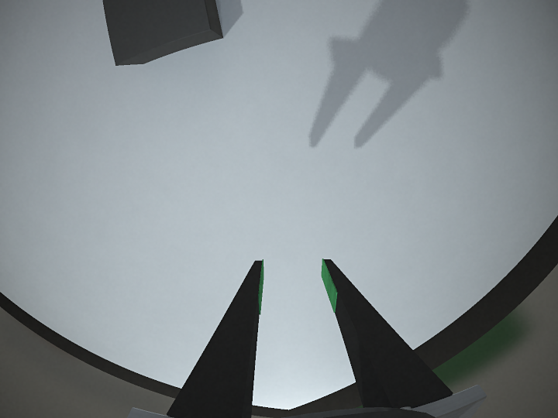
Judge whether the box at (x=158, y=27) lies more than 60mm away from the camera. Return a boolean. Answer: True
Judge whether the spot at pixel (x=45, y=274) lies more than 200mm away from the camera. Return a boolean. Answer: True
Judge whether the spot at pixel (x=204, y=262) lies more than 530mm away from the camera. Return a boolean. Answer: False
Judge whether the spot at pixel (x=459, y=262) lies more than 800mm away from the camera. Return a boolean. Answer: False
